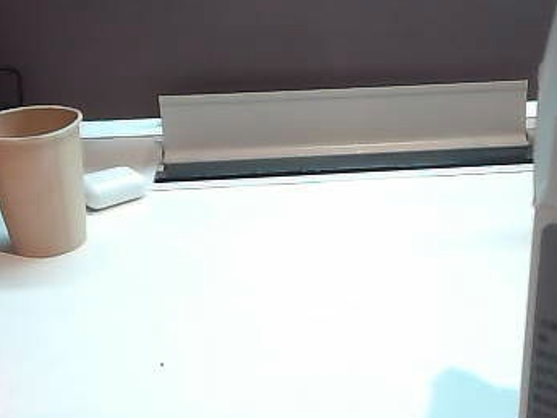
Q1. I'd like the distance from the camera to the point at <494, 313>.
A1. Depth: 0.448 m.

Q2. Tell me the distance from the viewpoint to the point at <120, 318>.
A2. Looks like 0.470 m.

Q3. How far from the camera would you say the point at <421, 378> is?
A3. 0.395 m.

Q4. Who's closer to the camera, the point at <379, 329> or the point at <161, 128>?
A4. Going with the point at <379, 329>.

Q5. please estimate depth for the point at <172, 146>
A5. It's roughly 0.760 m from the lens.

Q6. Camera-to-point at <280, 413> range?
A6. The point at <280, 413> sits about 0.375 m away.

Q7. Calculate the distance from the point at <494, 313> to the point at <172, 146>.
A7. Just about 0.415 m.

